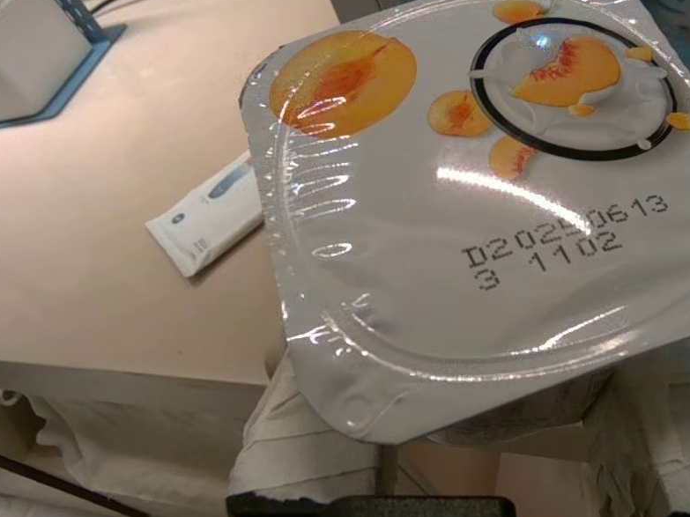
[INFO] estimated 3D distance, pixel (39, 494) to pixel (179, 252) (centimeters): 110
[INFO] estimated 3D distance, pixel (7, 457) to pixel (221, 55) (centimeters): 82
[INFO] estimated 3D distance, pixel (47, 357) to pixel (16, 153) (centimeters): 33
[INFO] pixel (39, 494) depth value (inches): 51
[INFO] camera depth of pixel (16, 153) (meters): 0.69
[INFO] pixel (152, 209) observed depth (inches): 21
